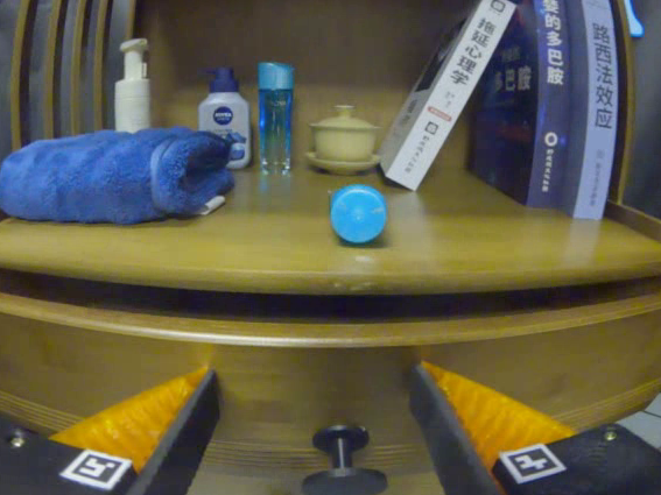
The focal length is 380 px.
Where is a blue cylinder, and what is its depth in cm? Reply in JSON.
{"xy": [358, 212], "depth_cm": 20.9}
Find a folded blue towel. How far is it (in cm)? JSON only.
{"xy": [112, 175], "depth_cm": 21.4}
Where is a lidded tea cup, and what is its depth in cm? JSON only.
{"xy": [345, 140], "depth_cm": 39.7}
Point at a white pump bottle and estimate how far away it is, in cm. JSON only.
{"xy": [131, 87], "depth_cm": 36.3}
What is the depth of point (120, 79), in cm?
37.9
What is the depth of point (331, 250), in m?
0.213
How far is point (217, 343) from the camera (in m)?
0.135
